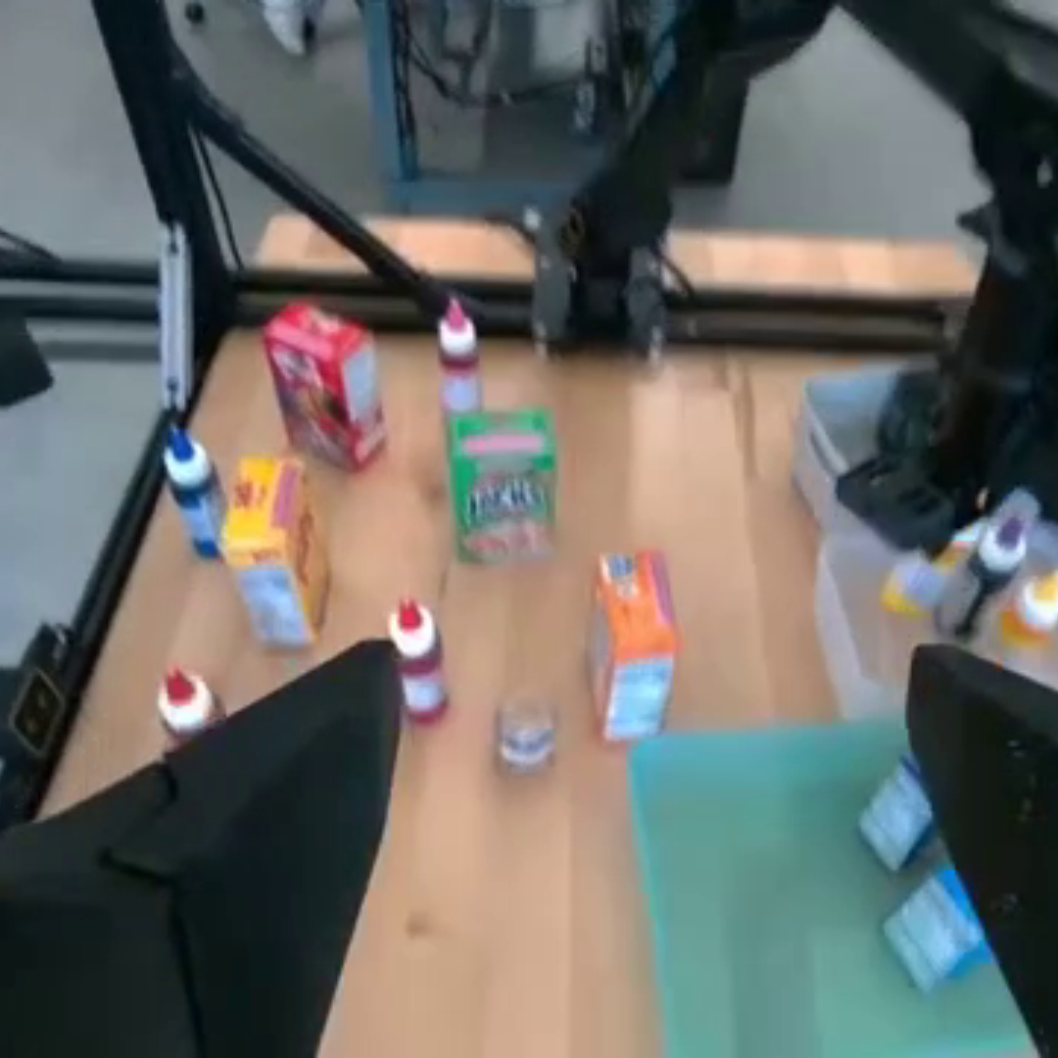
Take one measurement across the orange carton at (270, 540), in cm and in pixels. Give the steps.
Real size ≈ 13.6 cm
Endpoints: (251, 456), (295, 645)
Size in pixels = √((295 − 251)² + (645 − 456)²) = 194 px
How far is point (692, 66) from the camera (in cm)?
61.5
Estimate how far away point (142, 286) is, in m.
0.910
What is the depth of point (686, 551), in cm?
74.9
